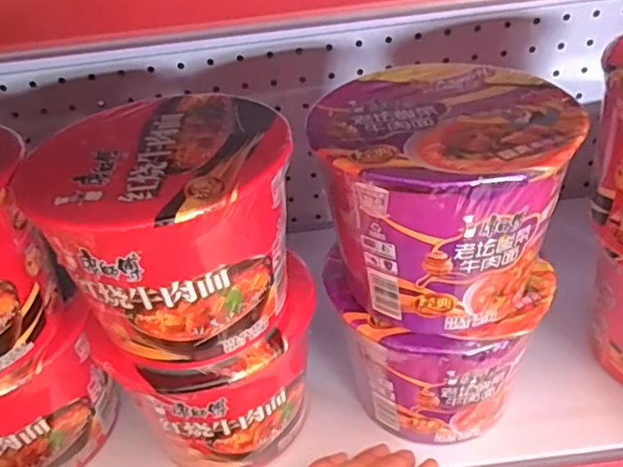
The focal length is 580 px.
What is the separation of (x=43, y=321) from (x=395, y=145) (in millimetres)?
218

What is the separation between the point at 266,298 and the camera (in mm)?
309

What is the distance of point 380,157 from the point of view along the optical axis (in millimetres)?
266

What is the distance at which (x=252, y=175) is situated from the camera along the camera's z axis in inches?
10.28

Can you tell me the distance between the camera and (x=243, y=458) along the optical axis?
0.361m

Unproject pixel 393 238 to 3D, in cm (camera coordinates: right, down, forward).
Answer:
(3.9, 0.2, 27.8)

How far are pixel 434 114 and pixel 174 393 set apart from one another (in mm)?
198

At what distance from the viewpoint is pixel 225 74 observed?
49.2 cm

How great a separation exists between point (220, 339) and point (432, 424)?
14.9 centimetres

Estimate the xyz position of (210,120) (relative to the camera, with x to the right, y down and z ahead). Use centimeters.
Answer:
(-5.5, -6.1, 31.6)

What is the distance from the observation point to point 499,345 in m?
0.306

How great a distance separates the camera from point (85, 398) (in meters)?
0.370

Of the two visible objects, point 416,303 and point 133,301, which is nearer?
point 133,301

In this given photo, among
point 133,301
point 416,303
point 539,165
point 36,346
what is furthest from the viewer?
point 36,346

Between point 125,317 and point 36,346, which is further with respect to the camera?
point 36,346

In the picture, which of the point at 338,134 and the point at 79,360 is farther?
the point at 79,360

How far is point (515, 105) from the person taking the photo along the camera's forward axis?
0.298 metres

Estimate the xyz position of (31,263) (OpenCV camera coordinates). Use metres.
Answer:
(-0.151, 0.016, 0.315)

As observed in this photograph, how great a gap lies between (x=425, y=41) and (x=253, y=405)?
330 millimetres

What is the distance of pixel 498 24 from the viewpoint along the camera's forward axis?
487 mm

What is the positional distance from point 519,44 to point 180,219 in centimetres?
38.1

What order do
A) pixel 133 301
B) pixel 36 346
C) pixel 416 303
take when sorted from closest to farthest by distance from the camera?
1. pixel 133 301
2. pixel 416 303
3. pixel 36 346

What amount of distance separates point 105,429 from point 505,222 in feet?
0.979
